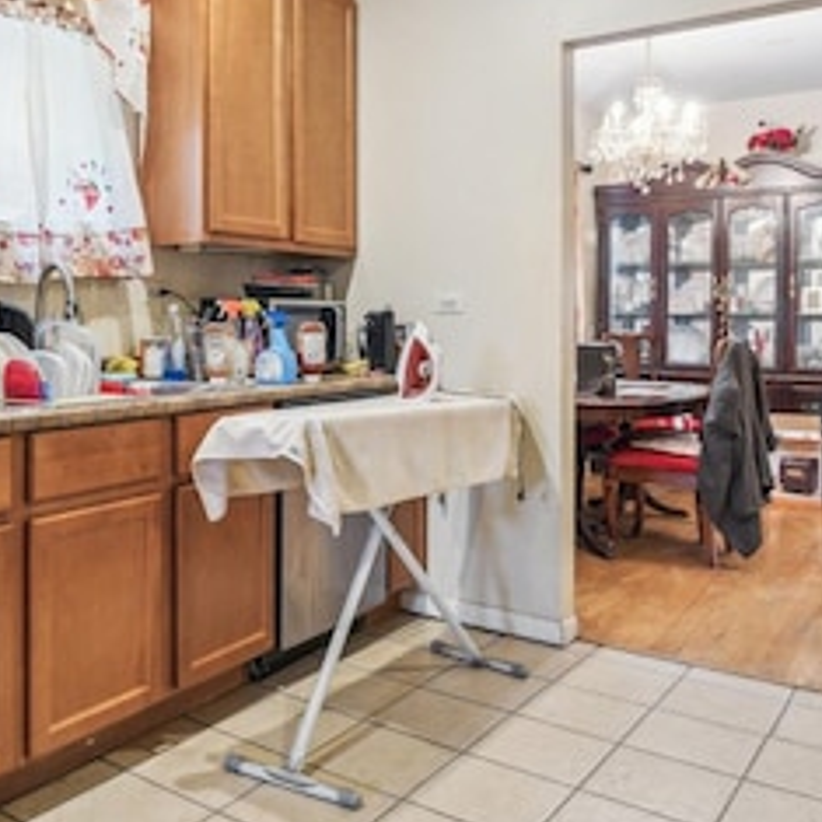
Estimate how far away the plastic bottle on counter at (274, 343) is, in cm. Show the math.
Endpoints: (275, 310), (274, 385)
True size ≈ 24.8 cm
Size in pixels = sqrt((275 - 274)^2 + (385 - 310)^2) = 75 px
Focal length ≈ 940 px
Depth = focal length * true size / size in pixels = 940 * 24.8 / 75 = 310.8 cm
